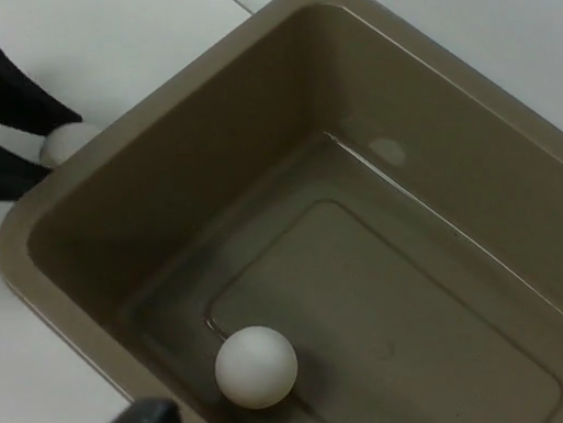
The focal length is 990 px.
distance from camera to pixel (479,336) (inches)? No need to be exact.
Approximately 21 inches
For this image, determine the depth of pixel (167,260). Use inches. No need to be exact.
Approximately 22 inches
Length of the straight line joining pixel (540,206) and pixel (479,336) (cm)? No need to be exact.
Approximately 8 centimeters
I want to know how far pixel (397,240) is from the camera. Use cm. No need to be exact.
Approximately 57 centimeters
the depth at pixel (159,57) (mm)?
Approximately 650 millimeters
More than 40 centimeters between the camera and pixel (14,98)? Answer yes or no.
Yes
